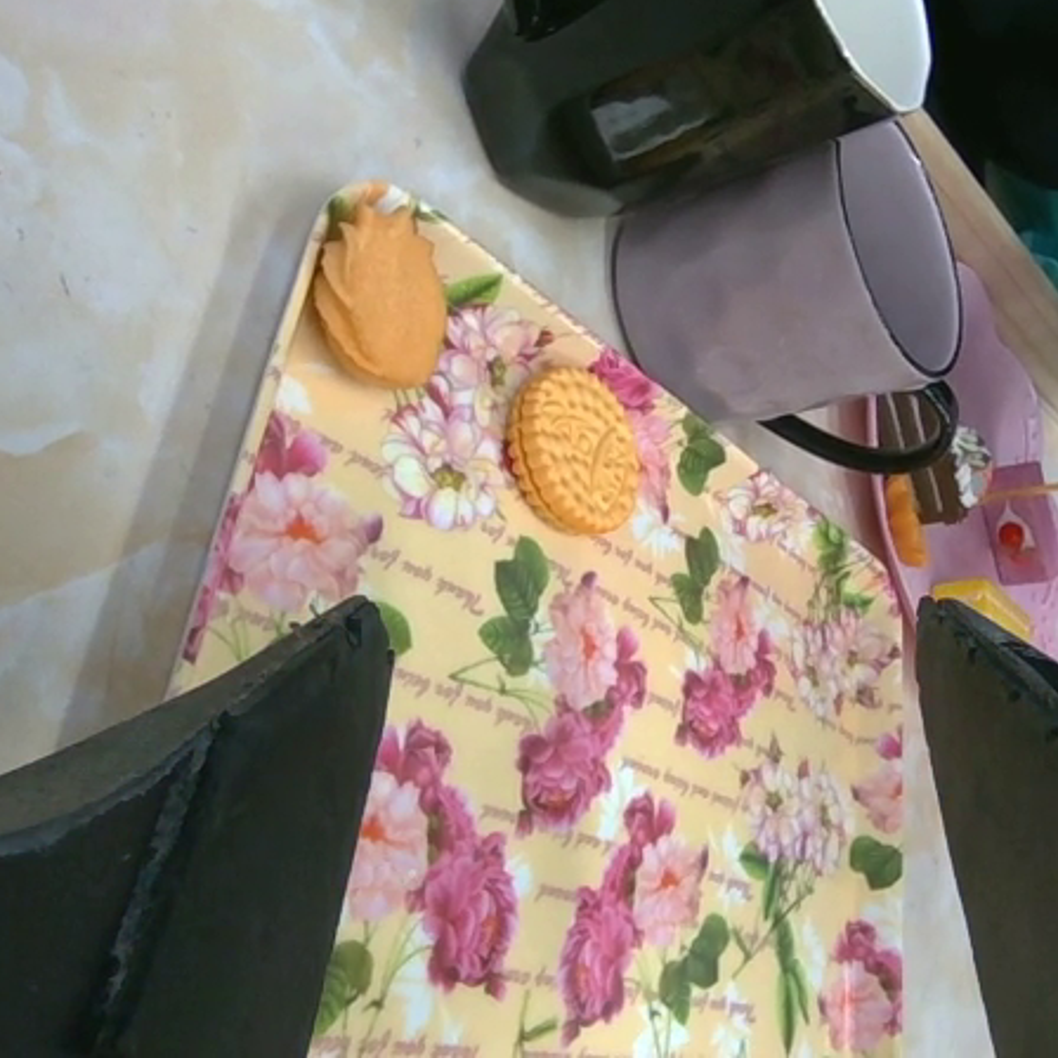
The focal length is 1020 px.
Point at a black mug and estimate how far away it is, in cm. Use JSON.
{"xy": [697, 48], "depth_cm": 24.1}
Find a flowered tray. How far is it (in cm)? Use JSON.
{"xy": [629, 893], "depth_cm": 28.0}
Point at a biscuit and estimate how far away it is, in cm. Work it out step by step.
Location: (572, 454)
Opposite edges: (573, 369), (573, 532)
Apparent size = 532 - 369 = 163 px
Physical size ≈ 4.7 cm
Depth = focal length × physical size / apparent size = 1020 × 4.7 / 163 = 29.4 cm
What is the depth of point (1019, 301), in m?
0.598
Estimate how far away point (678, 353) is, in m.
0.324
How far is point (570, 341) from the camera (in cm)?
29.2
